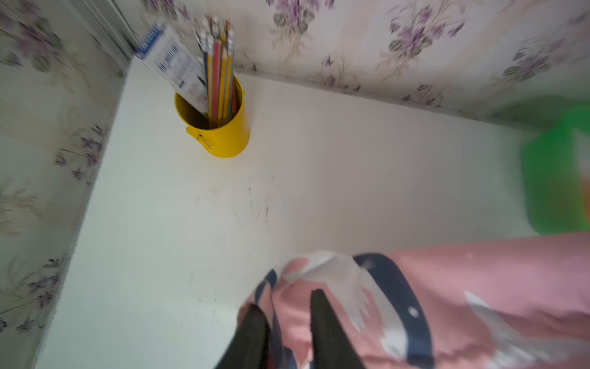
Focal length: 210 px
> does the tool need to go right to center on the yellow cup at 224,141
Nope.
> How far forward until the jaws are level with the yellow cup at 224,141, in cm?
26.3 cm.
